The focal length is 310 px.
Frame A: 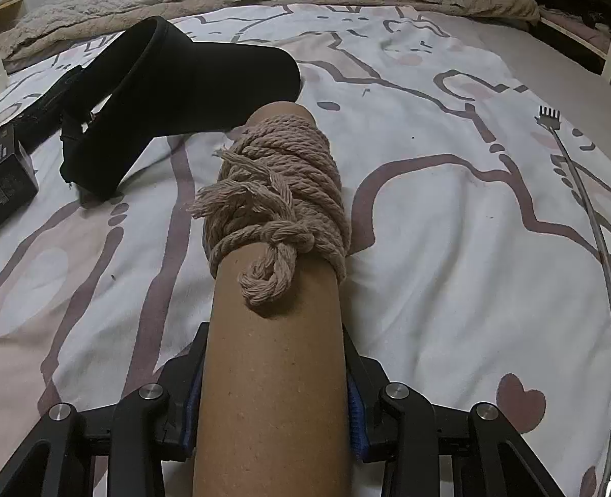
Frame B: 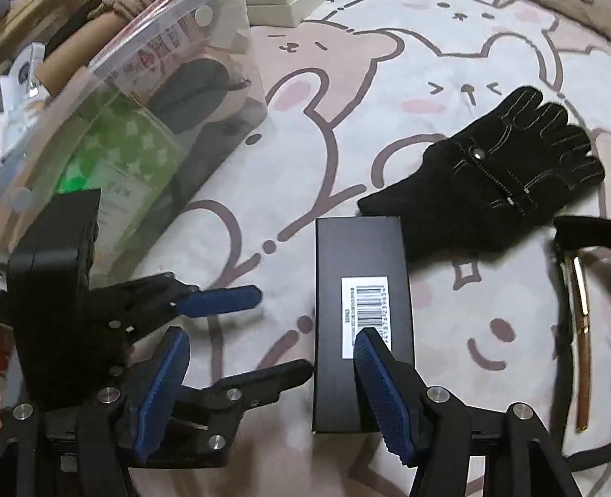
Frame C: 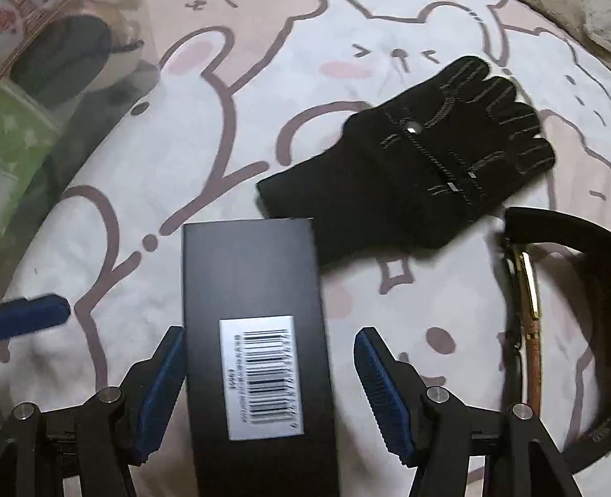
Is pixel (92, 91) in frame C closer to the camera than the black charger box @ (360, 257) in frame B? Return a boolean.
false

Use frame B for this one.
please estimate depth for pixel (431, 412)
roughly 0.070 m

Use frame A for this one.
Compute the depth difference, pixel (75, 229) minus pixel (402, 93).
roughly -0.112 m

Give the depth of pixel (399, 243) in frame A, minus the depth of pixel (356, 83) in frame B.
-0.207 m

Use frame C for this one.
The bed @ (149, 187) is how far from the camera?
roughly 0.219 m

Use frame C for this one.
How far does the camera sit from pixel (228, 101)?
roughly 0.250 m

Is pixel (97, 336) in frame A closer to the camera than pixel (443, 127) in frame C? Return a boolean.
true

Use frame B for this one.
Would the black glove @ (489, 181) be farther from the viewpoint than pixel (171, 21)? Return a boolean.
true

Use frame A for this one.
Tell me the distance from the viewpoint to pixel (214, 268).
roughly 0.106 m

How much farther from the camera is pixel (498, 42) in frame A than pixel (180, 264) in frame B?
0.207 m

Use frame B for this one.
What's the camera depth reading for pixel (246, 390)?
roughly 0.141 m

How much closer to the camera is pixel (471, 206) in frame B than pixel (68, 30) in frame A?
0.333 m

